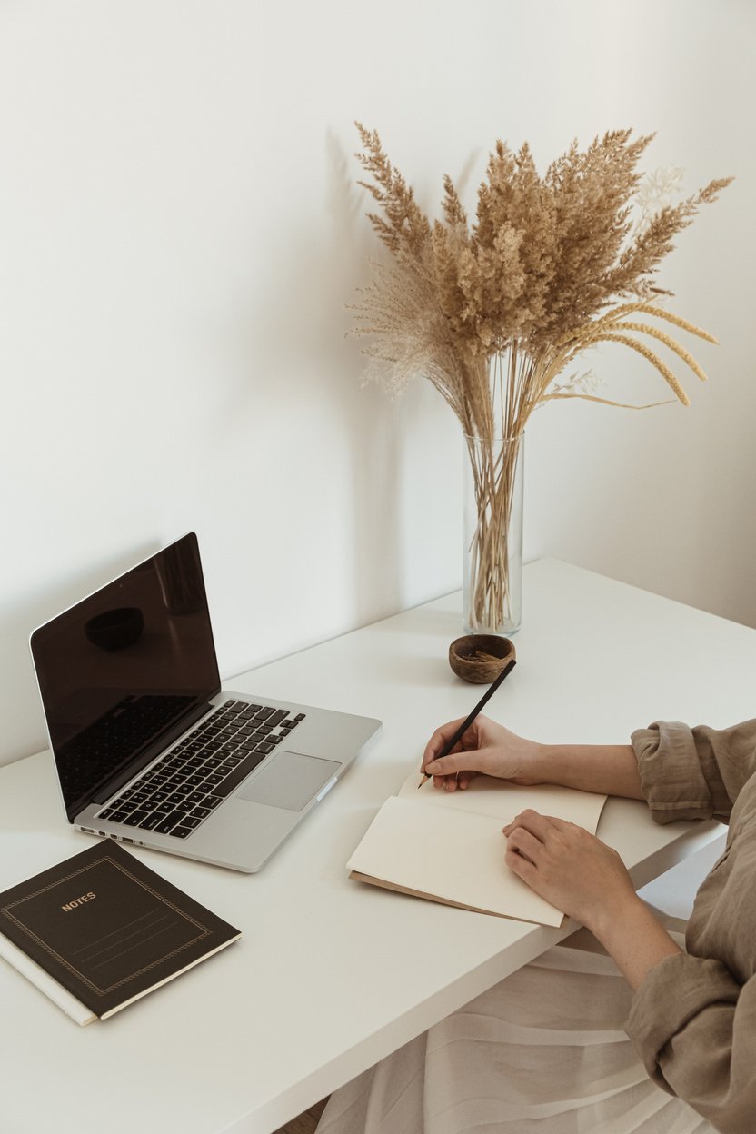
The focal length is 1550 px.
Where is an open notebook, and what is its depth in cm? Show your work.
Location: (462, 844)
Edges: (349, 860), (594, 830)
Size in pixels = √((594 - 349)² + (860 - 830)²) = 247 px
True size ≈ 24.5 cm
Distance from the camera = focal length · true size / size in pixels = 1550 · 24.5 / 247 = 153.7 cm
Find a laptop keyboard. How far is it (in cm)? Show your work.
Location: (201, 770)
Edges: (126, 824), (284, 709)
Size in pixels = √((284 - 126)² + (824 - 709)²) = 195 px
True size ≈ 21.1 cm
Distance from the camera = focal length · true size / size in pixels = 1550 · 21.1 / 195 = 167.7 cm
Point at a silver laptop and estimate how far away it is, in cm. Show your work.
Location: (177, 726)
Edges: (61, 613), (289, 831)
Size in pixels = √((289 - 61)² + (831 - 613)²) = 315 px
True size ≈ 33.4 cm
Distance from the camera = focal length · true size / size in pixels = 1550 · 33.4 / 315 = 164.3 cm
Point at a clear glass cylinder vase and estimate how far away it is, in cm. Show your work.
Location: (492, 534)
Edges: (492, 631), (494, 439)
Size in pixels = √((494 - 492)² + (631 - 439)²) = 192 px
True size ≈ 24.2 cm
Distance from the camera = focal length · true size / size in pixels = 1550 · 24.2 / 192 = 195.4 cm
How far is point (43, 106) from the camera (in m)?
1.562
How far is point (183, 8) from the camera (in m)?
1.628
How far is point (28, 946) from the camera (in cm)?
141.9
